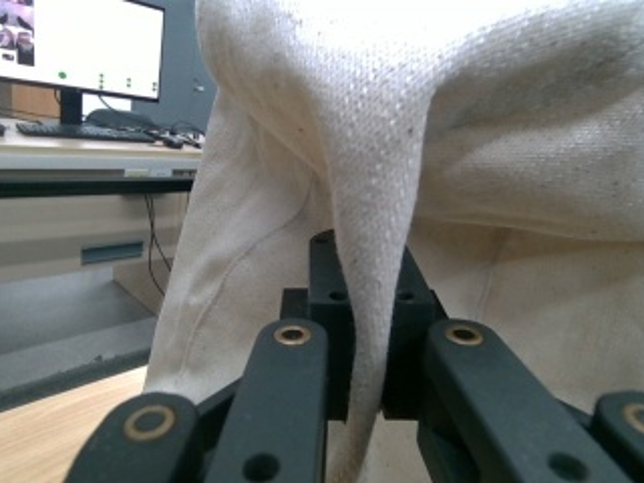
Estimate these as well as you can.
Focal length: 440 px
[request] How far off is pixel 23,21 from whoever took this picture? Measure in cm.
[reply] 133.9 centimetres
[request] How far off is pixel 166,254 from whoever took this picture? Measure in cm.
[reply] 160.6 centimetres
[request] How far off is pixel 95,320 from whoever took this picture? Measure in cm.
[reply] 167.0 centimetres
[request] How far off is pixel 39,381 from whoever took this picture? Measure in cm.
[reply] 129.8 centimetres
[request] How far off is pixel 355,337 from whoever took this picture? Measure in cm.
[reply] 8.2 centimetres
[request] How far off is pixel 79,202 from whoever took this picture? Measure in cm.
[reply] 131.3 centimetres
